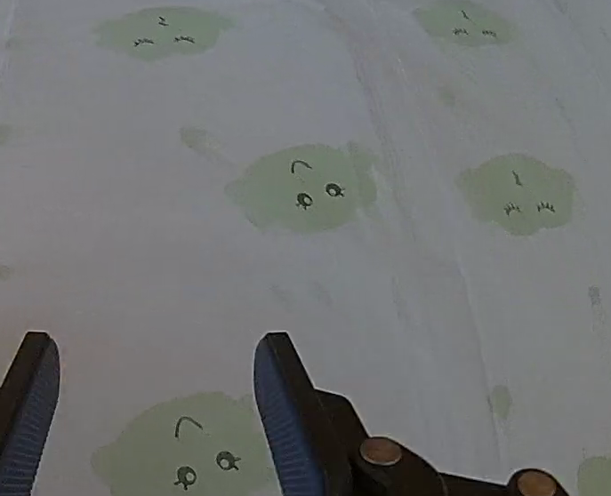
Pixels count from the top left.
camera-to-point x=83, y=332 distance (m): 0.192
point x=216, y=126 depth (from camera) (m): 0.247
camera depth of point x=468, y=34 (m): 0.307
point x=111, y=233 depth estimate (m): 0.213
